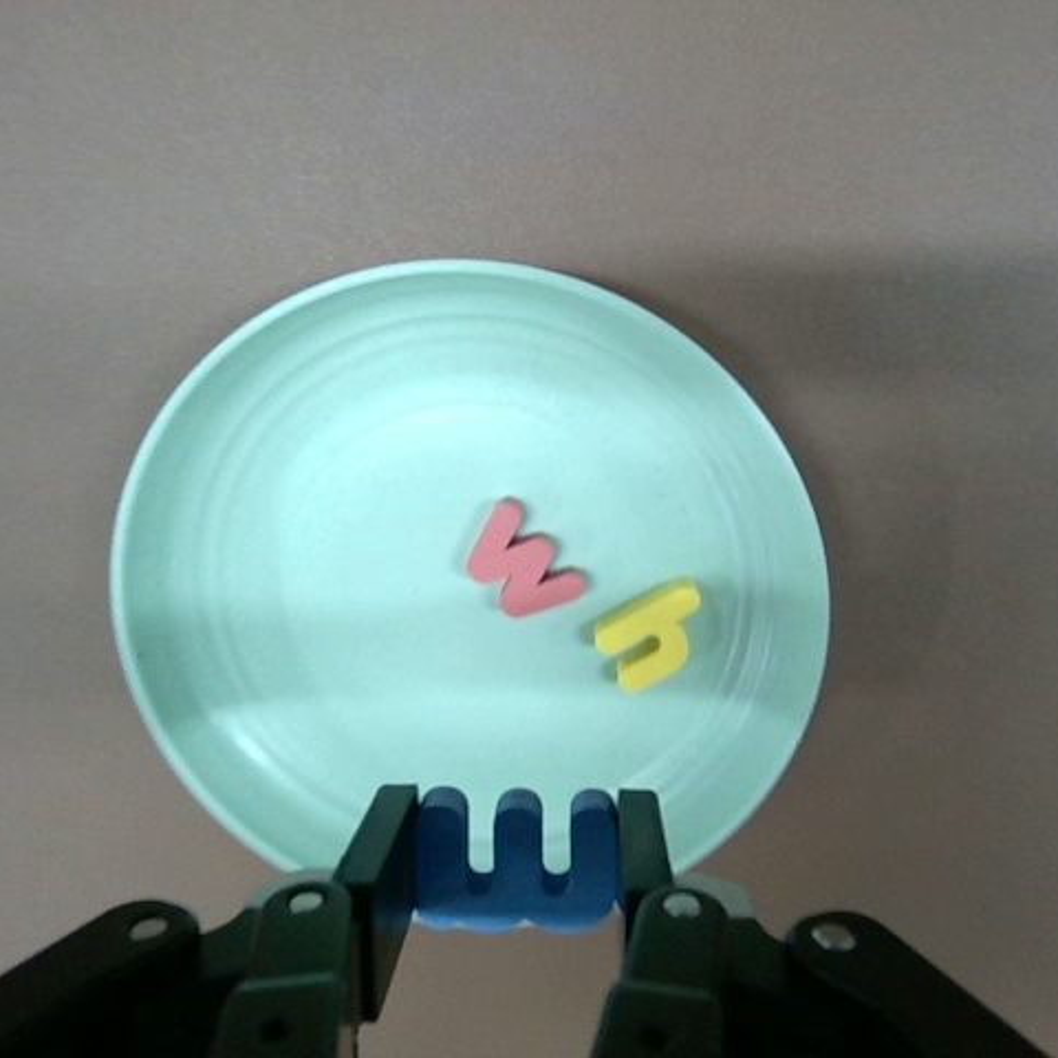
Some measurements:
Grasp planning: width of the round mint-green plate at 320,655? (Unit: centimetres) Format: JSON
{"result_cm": 19.4}
